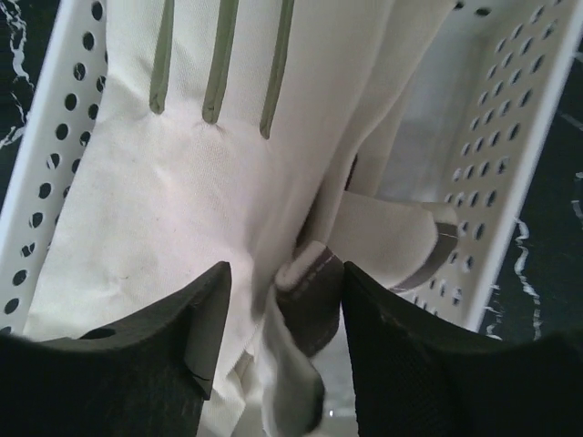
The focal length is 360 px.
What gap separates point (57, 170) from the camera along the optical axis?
17.0 cm

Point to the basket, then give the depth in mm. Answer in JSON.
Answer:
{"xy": [515, 174], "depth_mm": 136}

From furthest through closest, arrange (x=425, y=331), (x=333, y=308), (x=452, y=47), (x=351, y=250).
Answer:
(x=452, y=47) → (x=351, y=250) → (x=333, y=308) → (x=425, y=331)

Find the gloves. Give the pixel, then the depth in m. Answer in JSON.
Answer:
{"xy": [183, 201], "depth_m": 0.168}

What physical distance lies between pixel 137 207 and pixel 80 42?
0.078 metres

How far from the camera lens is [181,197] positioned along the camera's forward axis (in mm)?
167

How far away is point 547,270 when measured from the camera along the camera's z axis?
0.709 feet

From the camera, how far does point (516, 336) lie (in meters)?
0.219

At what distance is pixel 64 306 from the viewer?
18.5 centimetres

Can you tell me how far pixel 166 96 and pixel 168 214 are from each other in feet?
0.175

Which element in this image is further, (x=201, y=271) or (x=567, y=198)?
(x=567, y=198)

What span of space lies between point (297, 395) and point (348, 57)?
12.1 cm

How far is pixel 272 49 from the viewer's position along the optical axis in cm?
14.2

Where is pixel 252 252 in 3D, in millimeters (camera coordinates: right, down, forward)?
(-18, 14, 160)

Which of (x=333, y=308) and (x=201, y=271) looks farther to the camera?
(x=201, y=271)

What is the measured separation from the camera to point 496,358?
0.138 ft

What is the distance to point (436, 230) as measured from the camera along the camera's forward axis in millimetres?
153

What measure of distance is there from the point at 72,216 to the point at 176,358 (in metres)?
0.133

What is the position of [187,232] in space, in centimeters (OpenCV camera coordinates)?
(-5.0, 0.5, 17.0)
